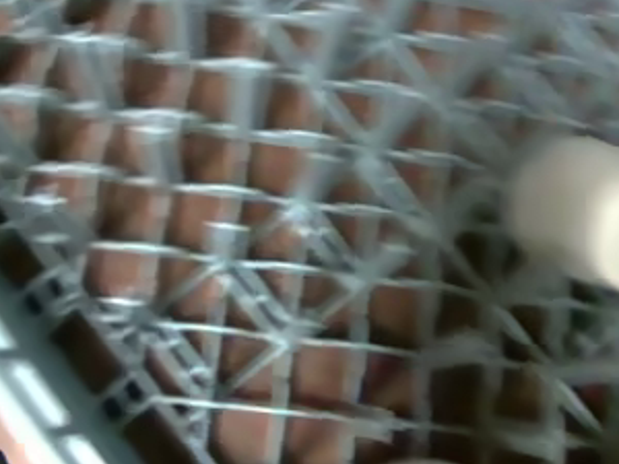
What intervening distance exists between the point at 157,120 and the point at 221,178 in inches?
1.91

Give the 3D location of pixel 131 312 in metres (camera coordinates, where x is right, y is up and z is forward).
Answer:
(-0.093, -0.042, 0.350)

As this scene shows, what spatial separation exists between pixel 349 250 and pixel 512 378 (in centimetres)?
11.8

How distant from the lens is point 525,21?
42.7cm

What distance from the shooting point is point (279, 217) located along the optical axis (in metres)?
0.374

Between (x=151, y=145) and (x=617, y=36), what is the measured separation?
0.303 metres

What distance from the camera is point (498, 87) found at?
412mm

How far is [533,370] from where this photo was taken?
37.2 centimetres

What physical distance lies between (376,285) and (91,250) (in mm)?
156

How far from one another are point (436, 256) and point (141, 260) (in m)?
0.164

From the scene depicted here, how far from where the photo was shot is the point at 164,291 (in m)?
0.360

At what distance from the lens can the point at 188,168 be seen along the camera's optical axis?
0.382 meters

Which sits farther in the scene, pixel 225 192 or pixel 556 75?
pixel 556 75

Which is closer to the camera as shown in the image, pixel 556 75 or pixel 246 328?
pixel 246 328

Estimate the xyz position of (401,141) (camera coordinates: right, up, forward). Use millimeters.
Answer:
(54, 53, 398)

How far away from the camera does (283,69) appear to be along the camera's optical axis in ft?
1.311

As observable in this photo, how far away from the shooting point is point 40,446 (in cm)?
24.9

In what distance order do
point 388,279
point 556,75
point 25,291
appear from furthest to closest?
point 556,75
point 388,279
point 25,291

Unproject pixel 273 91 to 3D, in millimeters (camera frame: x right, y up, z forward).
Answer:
(-21, 82, 397)

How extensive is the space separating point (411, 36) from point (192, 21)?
0.131m

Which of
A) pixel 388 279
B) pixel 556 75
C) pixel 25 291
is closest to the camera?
pixel 25 291

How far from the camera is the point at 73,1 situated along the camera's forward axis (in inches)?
15.52
